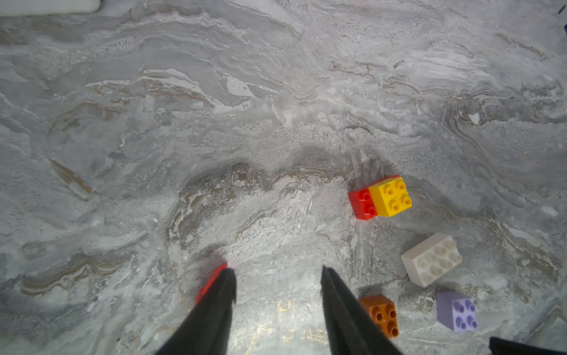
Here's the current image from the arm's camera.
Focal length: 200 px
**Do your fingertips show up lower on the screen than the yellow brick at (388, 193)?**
yes

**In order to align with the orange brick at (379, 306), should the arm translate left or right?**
right

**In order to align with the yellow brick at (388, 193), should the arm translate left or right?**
right

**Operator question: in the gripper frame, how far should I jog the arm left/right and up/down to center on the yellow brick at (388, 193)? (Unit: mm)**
right: 120 mm; down: 32 mm

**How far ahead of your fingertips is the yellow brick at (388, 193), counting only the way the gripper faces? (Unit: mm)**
about 119 mm

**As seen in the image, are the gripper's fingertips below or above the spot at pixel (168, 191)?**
below

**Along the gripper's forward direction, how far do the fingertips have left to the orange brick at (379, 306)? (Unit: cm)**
about 6.5 cm

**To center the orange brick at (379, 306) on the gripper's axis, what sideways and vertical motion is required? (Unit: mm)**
right: 108 mm; down: 132 mm

